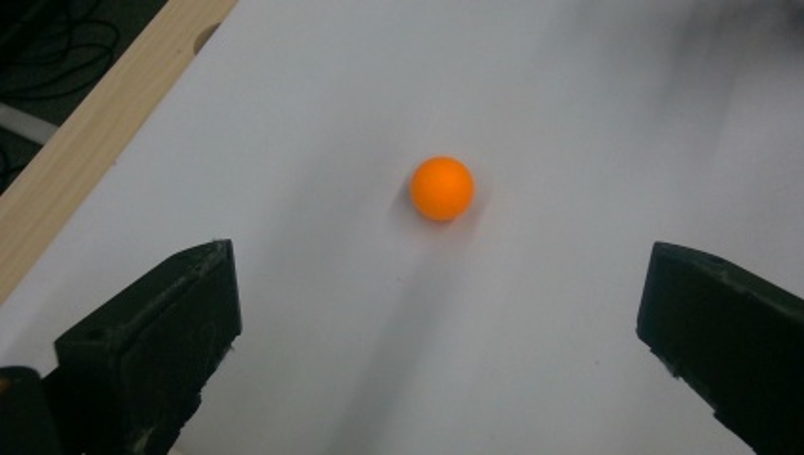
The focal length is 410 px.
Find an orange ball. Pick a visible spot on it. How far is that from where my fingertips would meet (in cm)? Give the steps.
Where the fingertips would meet: at (437, 254), depth ≈ 11.4 cm
Orange ball: at (442, 184), depth ≈ 25.0 cm
Forward = object depth - fingertip depth = 25.0 - 11.4 = 13.6 cm
Right of the fingertips ≈ 1.5 cm
Down from the fingertips ≈ -3.3 cm
Distance = √(forward² + right² + down²) = √(13.6² + 1.5² + (-3.3)²) = 14.1 cm
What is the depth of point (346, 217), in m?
0.293
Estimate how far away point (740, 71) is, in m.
0.299
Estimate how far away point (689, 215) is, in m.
0.266
